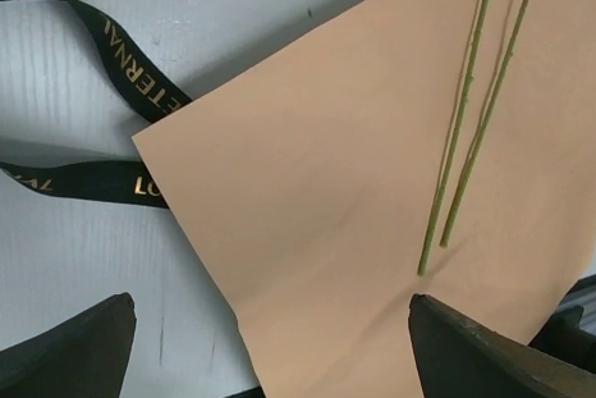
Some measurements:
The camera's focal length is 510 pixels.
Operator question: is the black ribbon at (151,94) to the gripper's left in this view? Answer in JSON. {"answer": true}
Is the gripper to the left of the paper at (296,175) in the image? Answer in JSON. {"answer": true}
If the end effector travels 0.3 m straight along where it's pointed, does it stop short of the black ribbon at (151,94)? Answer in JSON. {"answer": false}
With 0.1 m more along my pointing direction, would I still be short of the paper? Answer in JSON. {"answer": true}
